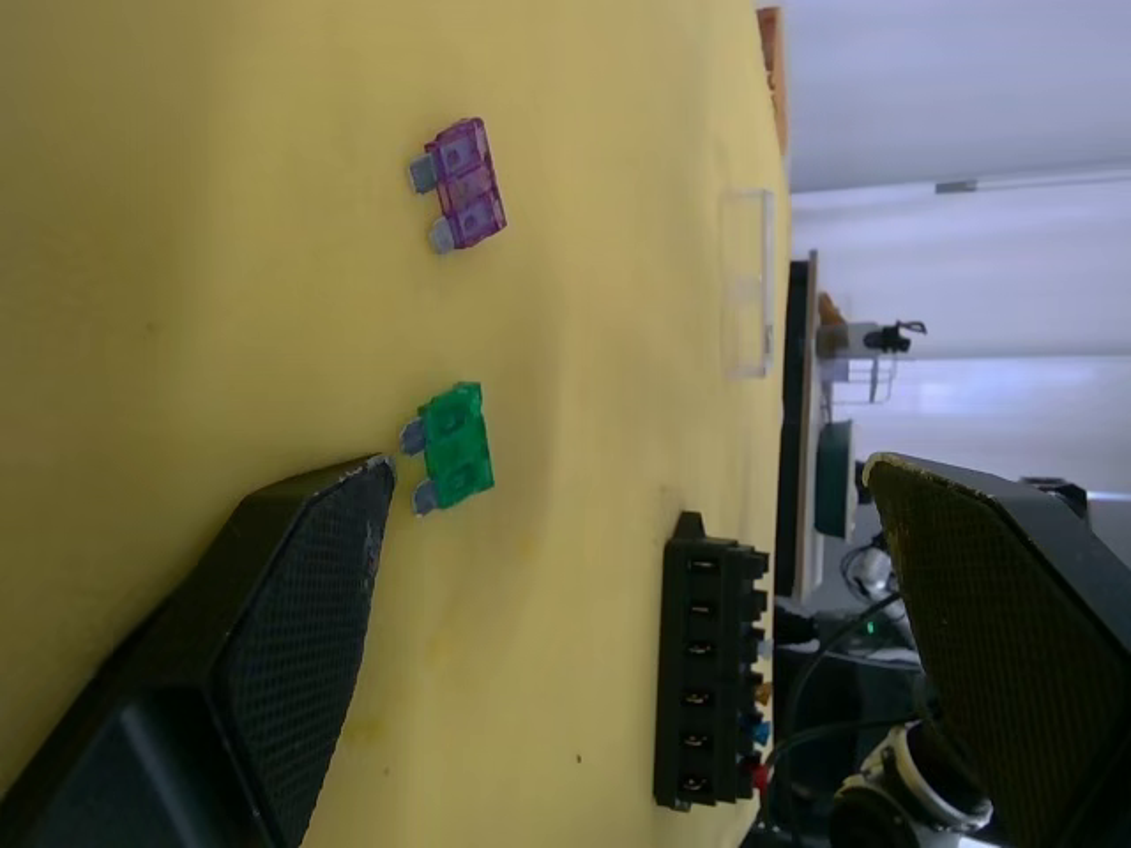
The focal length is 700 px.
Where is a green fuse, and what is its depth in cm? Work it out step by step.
Pixel: (455, 446)
Edges: (436, 397), (459, 502)
Span in the image = sqrt((459 - 436)^2 + (502 - 397)^2) = 107 px
True span: about 1.8 cm
Depth = focal length * true span / span in the image = 700 * 1.8 / 107 = 11.8 cm
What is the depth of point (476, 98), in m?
0.120
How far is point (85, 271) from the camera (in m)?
0.062
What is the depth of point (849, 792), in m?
0.389
